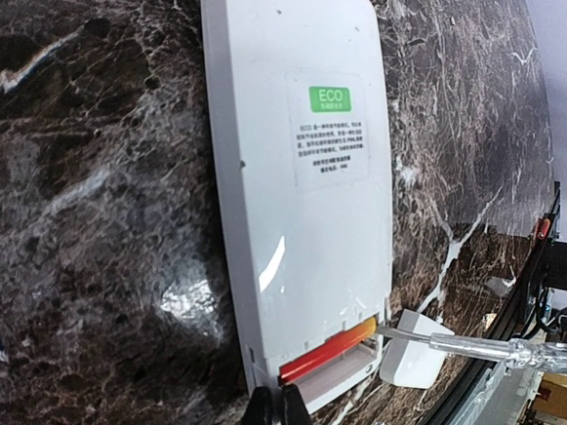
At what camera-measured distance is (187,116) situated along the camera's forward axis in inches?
3.18

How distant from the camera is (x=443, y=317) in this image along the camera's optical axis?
7.00 inches

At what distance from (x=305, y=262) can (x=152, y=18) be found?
7.6cm

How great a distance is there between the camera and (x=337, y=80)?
86mm

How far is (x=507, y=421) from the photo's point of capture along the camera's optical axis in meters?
0.454

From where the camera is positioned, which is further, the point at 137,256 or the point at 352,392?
the point at 352,392

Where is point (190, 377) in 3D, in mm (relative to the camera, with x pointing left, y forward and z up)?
(26, 86, -48)

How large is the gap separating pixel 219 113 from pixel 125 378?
2.85 inches

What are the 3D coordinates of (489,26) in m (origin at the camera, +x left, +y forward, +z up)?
(-0.172, 0.213, 0.155)

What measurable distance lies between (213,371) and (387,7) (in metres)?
0.161

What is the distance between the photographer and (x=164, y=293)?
0.264 feet

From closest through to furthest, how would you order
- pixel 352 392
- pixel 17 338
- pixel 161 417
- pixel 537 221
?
pixel 17 338, pixel 161 417, pixel 352 392, pixel 537 221

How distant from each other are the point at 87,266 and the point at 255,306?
42 millimetres

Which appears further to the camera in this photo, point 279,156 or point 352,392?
point 352,392

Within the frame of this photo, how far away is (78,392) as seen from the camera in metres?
0.067

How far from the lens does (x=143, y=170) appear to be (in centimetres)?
7.5

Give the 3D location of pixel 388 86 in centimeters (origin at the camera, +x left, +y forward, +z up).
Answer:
(-4.4, 12.9, 5.3)

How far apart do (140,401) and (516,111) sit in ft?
1.146

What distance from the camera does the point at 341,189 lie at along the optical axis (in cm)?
9.0

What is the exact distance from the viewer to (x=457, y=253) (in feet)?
0.587

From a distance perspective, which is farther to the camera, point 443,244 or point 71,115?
point 443,244

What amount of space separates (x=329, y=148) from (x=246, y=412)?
71 millimetres

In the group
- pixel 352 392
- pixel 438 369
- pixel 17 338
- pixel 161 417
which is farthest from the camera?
pixel 438 369
